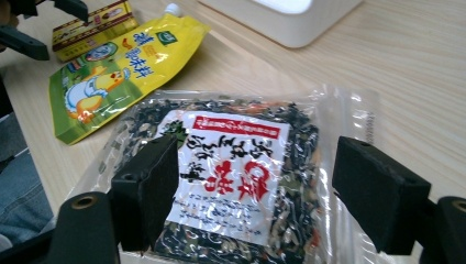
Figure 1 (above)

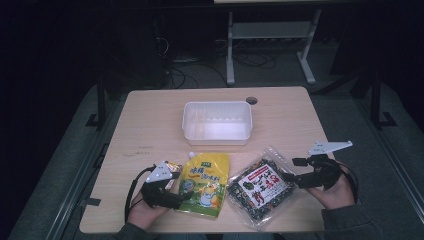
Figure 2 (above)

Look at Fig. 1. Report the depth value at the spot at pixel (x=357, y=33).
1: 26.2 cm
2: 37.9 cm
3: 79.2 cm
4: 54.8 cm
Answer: 1
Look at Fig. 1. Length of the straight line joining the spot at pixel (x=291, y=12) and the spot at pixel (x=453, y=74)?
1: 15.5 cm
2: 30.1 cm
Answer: 1
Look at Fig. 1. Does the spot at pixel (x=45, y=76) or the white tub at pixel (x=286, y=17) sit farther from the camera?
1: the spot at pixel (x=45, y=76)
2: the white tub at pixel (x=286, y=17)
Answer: 1
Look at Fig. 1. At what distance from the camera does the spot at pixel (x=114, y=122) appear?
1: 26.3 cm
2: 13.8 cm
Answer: 1
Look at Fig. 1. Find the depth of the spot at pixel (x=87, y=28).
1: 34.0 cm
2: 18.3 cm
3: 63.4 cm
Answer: 1
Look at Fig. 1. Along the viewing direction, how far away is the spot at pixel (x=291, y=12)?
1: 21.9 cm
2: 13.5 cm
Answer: 1
